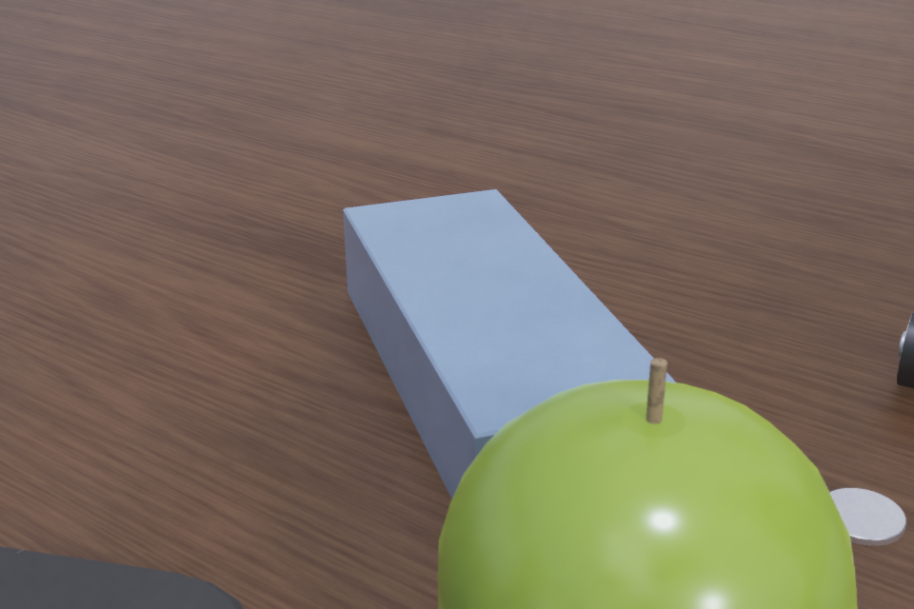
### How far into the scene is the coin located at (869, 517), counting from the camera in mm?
247 mm

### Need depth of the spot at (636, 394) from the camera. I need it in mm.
181 mm

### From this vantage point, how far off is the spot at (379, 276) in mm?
299 mm

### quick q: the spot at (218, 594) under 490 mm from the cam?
yep

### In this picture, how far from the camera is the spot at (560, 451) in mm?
170 mm

